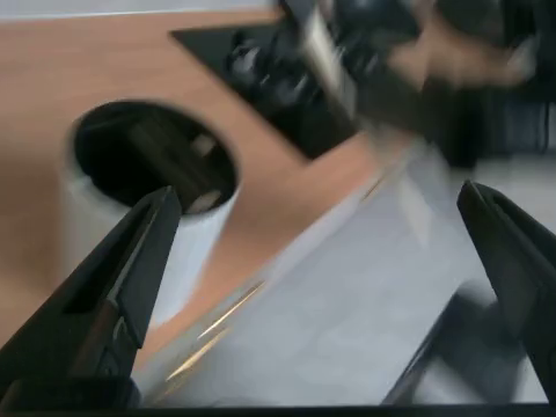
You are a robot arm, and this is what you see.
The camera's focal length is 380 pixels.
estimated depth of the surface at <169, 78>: 72.3 centimeters
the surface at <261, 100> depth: 81.3 centimeters
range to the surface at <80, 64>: 63.5 centimeters
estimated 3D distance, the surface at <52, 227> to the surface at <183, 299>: 17.5 centimeters
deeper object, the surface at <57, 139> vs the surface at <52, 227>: The surface at <57, 139>
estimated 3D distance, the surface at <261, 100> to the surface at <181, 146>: 51.4 centimeters
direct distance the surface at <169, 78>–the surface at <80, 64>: 15.2 centimeters
